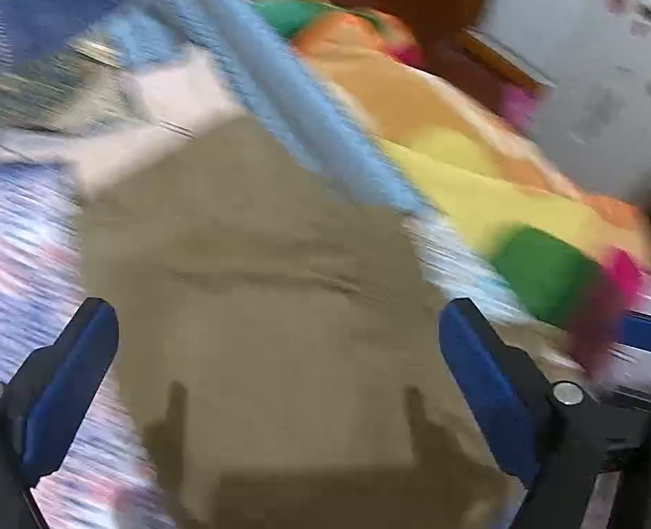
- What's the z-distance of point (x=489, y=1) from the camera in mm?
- It's roughly 1149 millimetres from the lens.
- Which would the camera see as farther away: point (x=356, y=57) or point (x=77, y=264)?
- That's point (x=356, y=57).
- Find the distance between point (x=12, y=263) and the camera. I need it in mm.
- Maybe 231 millimetres.
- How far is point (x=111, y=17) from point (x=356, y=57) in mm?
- Somewhere around 309 millimetres.
